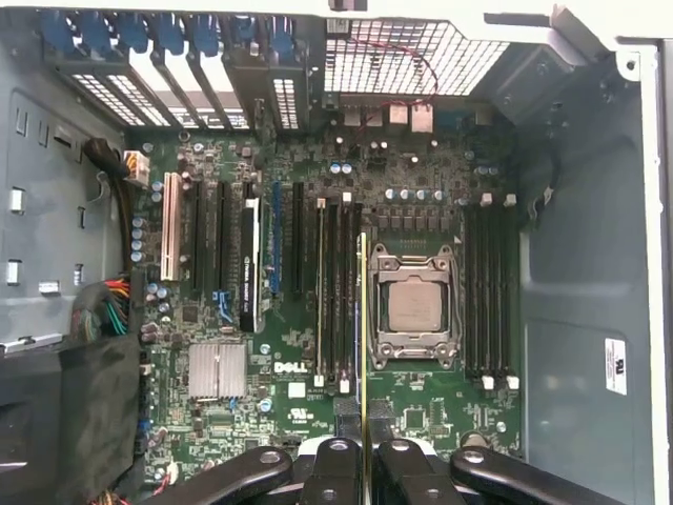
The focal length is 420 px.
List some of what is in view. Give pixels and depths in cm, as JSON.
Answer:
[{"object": "ram", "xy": [347, 300], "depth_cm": 34.1}, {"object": "CPU socket", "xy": [412, 307], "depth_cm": 33.8}]

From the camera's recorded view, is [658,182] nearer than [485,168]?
Yes

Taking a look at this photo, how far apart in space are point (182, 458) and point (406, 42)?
0.343 m

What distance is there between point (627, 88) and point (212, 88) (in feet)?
0.800

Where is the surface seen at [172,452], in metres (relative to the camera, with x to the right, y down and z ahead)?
(-0.129, 0.155, 0.330)

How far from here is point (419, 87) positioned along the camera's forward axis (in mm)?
307

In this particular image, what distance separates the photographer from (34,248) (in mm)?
233

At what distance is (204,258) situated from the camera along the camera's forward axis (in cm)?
34.0

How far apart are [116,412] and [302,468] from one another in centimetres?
22.1

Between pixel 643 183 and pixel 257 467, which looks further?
pixel 643 183

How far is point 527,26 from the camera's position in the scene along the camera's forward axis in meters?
0.223

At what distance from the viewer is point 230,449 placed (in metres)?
0.333

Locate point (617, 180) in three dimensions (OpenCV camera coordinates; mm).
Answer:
(164, -45, 238)

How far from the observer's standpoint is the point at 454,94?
1.041 ft

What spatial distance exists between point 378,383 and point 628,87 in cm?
25.8

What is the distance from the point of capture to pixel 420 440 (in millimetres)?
338

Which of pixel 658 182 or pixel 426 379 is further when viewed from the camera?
pixel 426 379

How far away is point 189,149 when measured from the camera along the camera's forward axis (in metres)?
0.345
